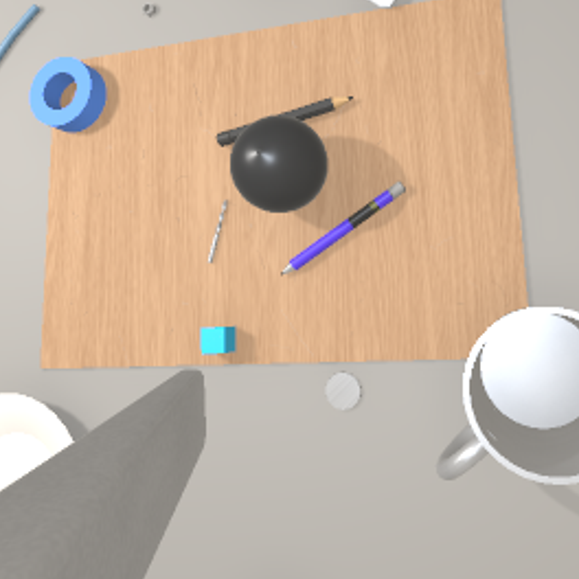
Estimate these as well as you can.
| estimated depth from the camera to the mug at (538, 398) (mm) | 360 |
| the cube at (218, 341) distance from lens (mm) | 425 |
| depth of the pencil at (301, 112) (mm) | 416 |
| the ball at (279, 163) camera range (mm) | 363 |
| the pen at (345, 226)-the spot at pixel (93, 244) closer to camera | pen at (345, 226) |
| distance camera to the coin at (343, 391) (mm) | 410 |
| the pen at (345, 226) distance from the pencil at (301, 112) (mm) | 91 |
